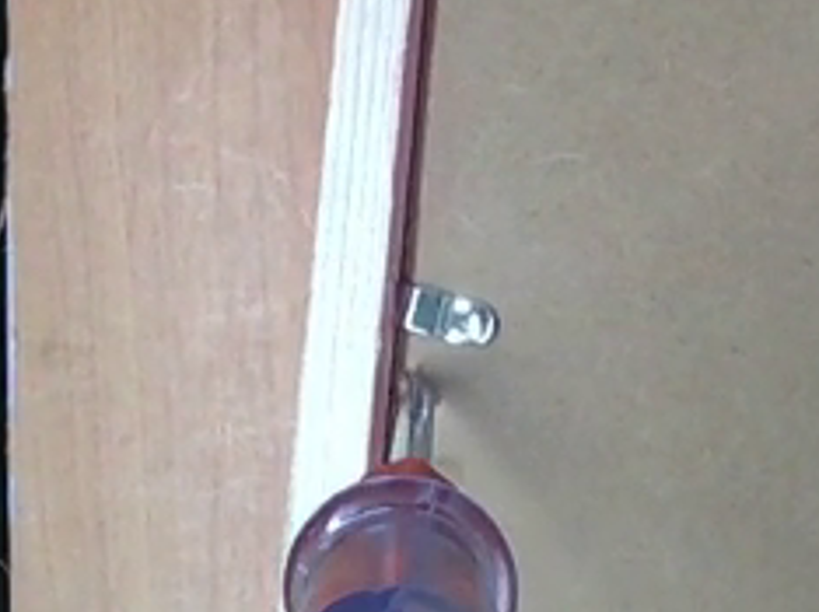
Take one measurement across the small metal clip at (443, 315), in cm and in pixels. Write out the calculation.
Physical size ≈ 1.7 cm
Endpoints: (407, 305), (498, 331)
Size in the image = √((498 - 407)² + (331 - 305)²) = 95 px
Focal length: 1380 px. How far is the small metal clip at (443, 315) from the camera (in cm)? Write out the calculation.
Distance from the camera = focal length × physical size / size in the image = 1380 × 1.7 / 95 = 24.7 cm
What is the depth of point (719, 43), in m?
0.247
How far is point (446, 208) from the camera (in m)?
0.256
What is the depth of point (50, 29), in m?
0.286
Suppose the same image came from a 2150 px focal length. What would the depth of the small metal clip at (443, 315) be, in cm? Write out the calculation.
Distance from the camera = focal length × physical size / size in the image = 2150 × 1.7 / 95 = 38.5 cm
